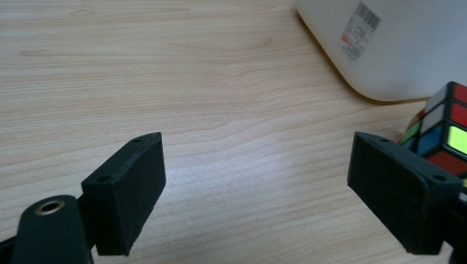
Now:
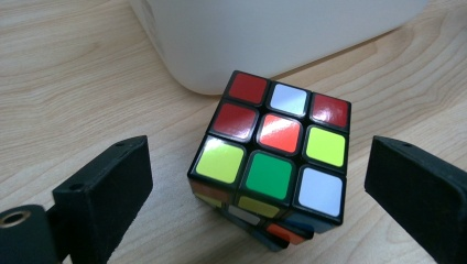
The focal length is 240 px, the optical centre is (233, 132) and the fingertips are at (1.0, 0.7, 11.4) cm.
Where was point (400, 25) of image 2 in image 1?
out of view
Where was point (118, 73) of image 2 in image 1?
[290, 65]
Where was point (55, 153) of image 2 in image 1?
[253, 115]
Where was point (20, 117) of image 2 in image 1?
[223, 82]
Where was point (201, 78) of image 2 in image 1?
[382, 82]
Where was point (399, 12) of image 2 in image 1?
out of view
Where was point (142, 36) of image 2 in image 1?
[306, 41]
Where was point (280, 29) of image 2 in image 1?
out of view
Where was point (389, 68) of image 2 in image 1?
out of view
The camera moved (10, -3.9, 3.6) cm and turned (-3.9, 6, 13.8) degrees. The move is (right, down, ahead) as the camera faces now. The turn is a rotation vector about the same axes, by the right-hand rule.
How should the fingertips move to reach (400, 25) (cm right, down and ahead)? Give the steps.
Same point in image 1: out of view, so can't triangulate
Estimated depth ~ 21.8 cm
Right of the camera ~ 15.3 cm
Down from the camera ~ -9.8 cm
Offset = (right, down, depth) - fingertips = (15.3, -9.8, 21.8) - (1.0, 0.7, 11.4) = (14.3, -10.5, 10.4) cm
Between the fingers? no
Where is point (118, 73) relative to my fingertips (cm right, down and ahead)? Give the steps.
Same point in image 1: (290, 65)
Lens distortion: small
With the camera's turn undone = (290, 65) rotated by (3.9, -6, -13.8) degrees = (246, 40)
Disparity in x = 246 - 118 = 128 px
Pixels from centre = 246 - 233 = 13 px
Depth = (focal length * move right - pixels from centre * move ahead) / disparity = (240 * 10 - 13 * 3.6) / 128 = (2400 - 46.8) / 128 = 2353.2 / 128 = 18.4 cm
Right of the camera = (x - centre x) * depth / focal length = (118 - 233) * 18.4 / 240 = -8.8 cm
Down from the camera = (y - centre y) * depth / focal length = (73 - 132) * 18.4 / 240 = -4.5 cm
Offset = (right, down, depth) - fingertips = (-8.8, -4.5, 18.4) - (1.0, 0.7, 11.4) = (-9.8, -5.2, 7.0) cm
Between the fingers? no
